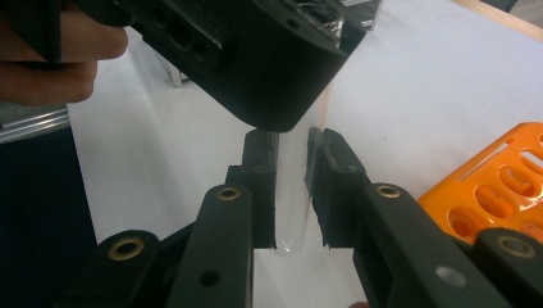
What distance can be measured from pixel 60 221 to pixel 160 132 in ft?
0.287

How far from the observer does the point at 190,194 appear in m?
0.184

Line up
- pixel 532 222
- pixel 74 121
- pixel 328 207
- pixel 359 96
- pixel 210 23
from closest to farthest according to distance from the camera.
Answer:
pixel 210 23 → pixel 328 207 → pixel 532 222 → pixel 74 121 → pixel 359 96

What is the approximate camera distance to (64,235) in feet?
0.575

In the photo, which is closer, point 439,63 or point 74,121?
point 74,121

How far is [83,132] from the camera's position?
0.212m

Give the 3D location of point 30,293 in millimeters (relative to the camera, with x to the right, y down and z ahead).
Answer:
(-133, 77, 153)

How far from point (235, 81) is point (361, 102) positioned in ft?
0.691

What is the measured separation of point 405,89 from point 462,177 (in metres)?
0.146

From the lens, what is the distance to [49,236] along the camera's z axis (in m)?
0.175

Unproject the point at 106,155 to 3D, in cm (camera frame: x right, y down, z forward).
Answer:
(-11.8, 0.1, 19.9)

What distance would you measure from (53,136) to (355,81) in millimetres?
294

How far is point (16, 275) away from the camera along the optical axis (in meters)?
0.160

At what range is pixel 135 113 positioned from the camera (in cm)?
22.7

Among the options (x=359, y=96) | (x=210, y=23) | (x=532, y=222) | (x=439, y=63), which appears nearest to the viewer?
(x=210, y=23)

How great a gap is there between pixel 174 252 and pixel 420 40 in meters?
0.360

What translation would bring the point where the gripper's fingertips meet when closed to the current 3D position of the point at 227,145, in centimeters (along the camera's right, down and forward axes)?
(-4.2, -1.3, 9.9)

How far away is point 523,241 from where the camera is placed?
0.059 m

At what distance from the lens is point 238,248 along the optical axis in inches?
2.17

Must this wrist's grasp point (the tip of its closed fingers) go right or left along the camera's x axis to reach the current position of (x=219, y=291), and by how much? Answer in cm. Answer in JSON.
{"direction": "left", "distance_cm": 1.7}

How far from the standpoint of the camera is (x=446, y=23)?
13.91 inches

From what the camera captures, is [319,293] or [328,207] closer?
[328,207]

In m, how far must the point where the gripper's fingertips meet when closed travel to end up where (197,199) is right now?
0.093

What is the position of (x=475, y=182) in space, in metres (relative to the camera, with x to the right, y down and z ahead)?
(0.105, 0.015, 0.141)

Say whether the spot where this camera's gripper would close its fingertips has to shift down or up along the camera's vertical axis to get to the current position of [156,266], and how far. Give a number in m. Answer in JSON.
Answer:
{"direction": "down", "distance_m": 0.017}

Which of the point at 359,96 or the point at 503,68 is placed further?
the point at 503,68

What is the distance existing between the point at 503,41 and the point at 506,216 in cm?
30.8
